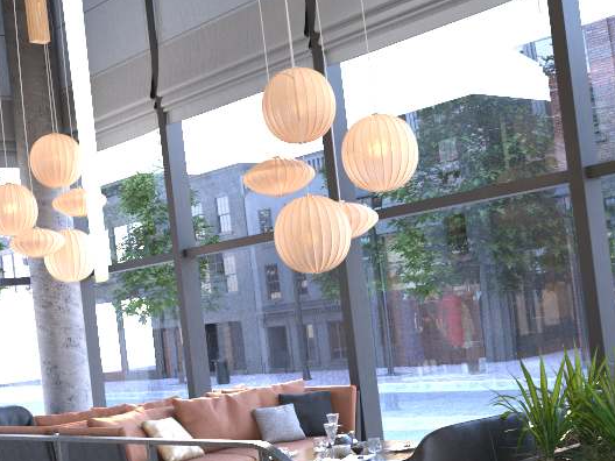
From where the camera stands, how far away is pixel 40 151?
8.87 metres

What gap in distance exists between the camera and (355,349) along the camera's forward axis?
7892mm

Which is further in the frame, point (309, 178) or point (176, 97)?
point (176, 97)

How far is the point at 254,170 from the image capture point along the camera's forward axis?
6.58m

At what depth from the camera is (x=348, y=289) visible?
26.0 feet

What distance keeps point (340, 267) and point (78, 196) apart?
93.4 inches

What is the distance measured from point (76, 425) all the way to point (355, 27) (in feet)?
11.6

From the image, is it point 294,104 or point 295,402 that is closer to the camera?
point 294,104

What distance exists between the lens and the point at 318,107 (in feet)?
21.0

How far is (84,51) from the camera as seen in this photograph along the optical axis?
276cm

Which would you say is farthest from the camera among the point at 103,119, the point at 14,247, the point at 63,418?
the point at 103,119

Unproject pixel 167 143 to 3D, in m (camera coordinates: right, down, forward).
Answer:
(-1.30, -0.80, 9.52)

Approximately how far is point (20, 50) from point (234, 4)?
2.86 meters

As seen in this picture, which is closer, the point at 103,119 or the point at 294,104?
the point at 294,104

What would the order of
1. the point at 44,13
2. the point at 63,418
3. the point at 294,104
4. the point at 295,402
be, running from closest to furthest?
the point at 44,13 < the point at 294,104 < the point at 63,418 < the point at 295,402

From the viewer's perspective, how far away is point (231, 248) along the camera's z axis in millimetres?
8990

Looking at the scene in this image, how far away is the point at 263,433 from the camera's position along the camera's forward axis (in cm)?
751

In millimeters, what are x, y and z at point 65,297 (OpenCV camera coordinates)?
(-2449, 676, 10317)

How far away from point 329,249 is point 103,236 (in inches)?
138

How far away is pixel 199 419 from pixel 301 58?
294 centimetres

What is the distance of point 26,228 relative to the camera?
9.02m

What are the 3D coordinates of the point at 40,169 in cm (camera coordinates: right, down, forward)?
(-232, -53, 887)

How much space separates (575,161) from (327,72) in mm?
2303
